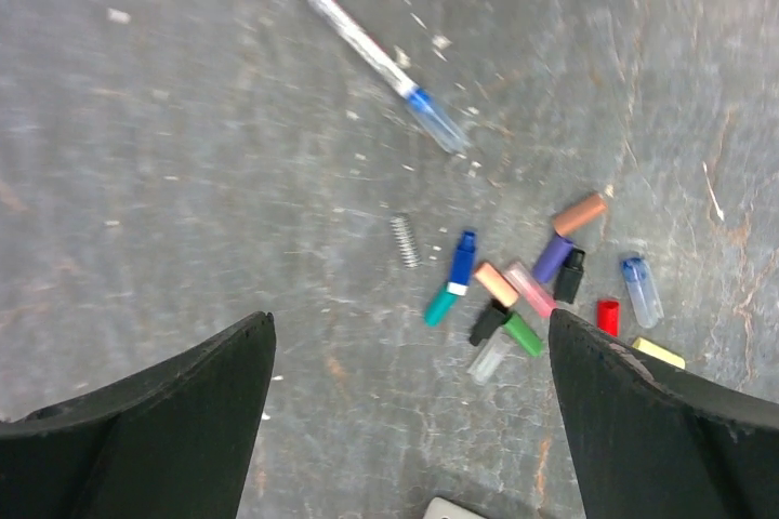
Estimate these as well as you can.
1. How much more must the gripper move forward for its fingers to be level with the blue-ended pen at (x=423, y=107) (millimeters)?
162 mm.
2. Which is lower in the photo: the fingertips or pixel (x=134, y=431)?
Pixel (x=134, y=431).
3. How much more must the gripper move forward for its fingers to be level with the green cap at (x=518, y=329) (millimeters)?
78 mm.
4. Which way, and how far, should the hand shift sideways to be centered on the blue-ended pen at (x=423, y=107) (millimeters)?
Right: 7 mm.
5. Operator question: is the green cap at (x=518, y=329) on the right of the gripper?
Yes.
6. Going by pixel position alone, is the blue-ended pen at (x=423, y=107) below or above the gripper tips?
Above.
